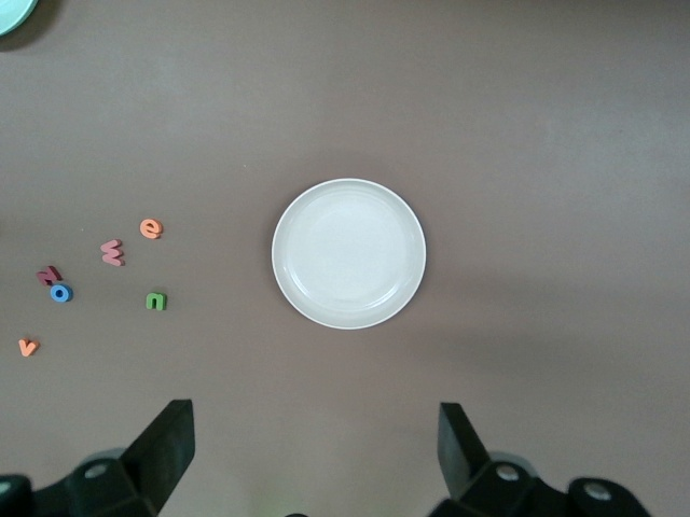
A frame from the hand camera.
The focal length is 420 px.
<question>Report the point-to-point distance between the beige plate seen at (x=347, y=254) and the point at (x=293, y=271). In cm, please. Tell me briefly.</question>
<answer>Estimated: 7.6 centimetres.</answer>
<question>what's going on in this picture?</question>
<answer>an empty white plate sits on a plain grayish surface with some small colorful letters off to the left and black gripper fingers at the bottom.</answer>
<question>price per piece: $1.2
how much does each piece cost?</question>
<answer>$1.2 per piece</answer>
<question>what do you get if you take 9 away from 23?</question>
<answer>23 minus 9 is 14.</answer>
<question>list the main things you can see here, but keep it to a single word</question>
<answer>tableware</answer>
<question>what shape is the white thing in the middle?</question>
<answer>it's round.</answer>
